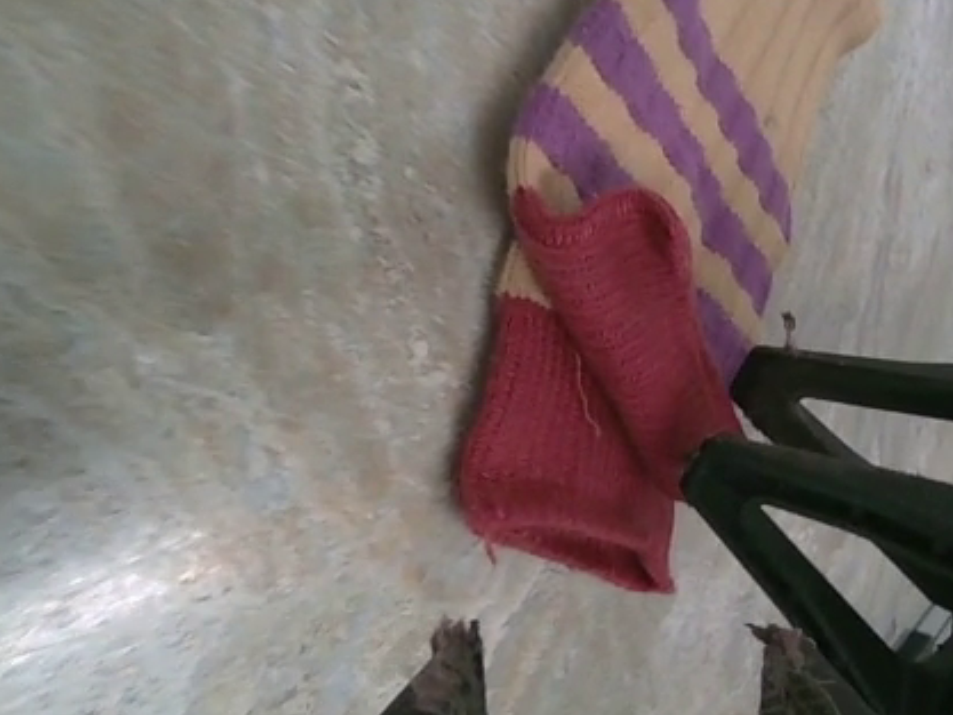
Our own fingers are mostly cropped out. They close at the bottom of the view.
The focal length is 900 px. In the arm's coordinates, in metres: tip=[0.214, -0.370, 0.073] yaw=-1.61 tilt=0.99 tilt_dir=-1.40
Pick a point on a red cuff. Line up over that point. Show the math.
Red cuff: pixel (581, 419)
Going straight down, the gripper lands at: (256, 531)
Offset right in the picture ≈ 0.065 m
Offset up in the picture ≈ 0.000 m
Picture right, in the arm's axes = (cos(yaw), sin(yaw)) = (cos(-1.61), sin(-1.61)) = (-0.039, -0.999)
Picture up, in the arm's axes = (-sin(yaw), cos(yaw)) = (0.999, -0.039)
Move = offset right · picture right + offset up · picture up = 0.065 · (-0.039, -0.999) + 0.000 · (0.999, -0.039) = (-0.003, -0.065) m
Goal = tip + move = (0.214, -0.370) + (-0.003, -0.065) = (0.211, -0.435) m
Distance to move = √((-0.003)² + (-0.065)²) = 0.065 m
Already lined up (within 0.02 m)? 0.065 ≥ 0.02, so no
